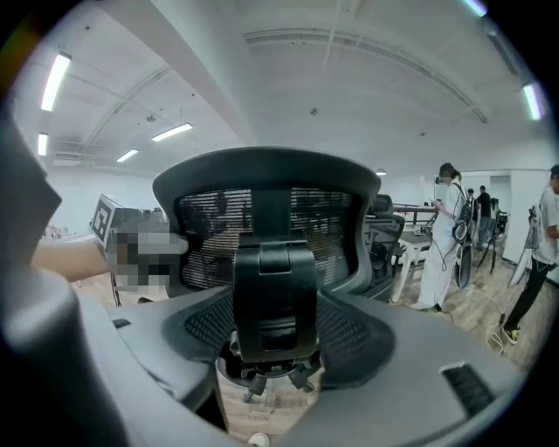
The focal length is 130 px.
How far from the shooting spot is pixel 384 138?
3.393 m

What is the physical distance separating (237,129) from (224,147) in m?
4.222

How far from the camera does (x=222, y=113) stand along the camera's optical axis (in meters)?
1.133

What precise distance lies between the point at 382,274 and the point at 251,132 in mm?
2381

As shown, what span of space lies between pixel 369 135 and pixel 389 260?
4.750m

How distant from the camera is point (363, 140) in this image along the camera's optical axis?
3.858 metres

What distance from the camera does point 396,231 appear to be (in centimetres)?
76.7

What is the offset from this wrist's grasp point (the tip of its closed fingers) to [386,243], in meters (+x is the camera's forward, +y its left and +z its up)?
(0.737, -0.840, -0.098)

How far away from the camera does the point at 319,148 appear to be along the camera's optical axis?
190.58 inches

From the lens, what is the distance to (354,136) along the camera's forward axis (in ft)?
12.121

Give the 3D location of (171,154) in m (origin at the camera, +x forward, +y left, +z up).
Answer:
(4.506, 4.749, 3.059)

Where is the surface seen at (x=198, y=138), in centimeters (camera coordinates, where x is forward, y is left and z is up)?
(377.8, 283.4, 303.6)

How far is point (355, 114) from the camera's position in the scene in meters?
2.579

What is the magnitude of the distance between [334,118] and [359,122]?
816 mm

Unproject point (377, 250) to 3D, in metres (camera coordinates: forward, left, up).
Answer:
(0.913, -0.807, -0.216)

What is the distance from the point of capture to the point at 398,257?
937 millimetres

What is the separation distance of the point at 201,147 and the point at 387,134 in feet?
22.589

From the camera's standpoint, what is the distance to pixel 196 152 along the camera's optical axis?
488.6cm

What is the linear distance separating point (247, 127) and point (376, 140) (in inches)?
186.83
